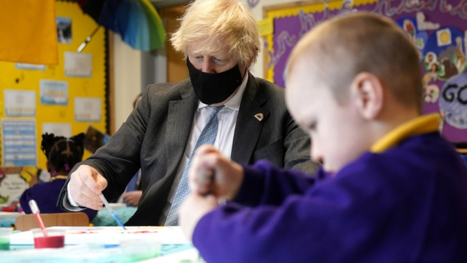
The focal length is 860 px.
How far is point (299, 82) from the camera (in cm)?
162.6
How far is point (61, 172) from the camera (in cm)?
400.1
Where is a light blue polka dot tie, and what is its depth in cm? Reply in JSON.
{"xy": [183, 183], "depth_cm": 256.1}
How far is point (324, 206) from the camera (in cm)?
152.0
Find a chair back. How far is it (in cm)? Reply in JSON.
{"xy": [52, 220], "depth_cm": 319.2}
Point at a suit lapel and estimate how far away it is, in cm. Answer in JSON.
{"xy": [179, 125], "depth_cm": 264.8}
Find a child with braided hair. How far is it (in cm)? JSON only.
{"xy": [57, 171], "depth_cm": 401.0}
